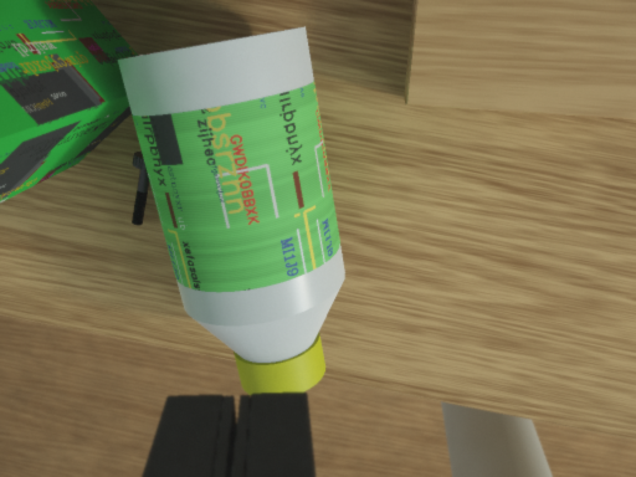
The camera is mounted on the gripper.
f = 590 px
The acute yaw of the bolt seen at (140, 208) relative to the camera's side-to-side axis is 75°.
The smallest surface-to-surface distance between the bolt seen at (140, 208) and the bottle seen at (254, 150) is 12 mm.
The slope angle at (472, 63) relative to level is 0°.
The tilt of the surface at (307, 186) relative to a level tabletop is 56°.
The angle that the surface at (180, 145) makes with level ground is 16°.
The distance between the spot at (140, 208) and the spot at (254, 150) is 76 mm.
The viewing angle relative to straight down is 22°.
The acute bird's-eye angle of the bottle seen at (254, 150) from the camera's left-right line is 81°.
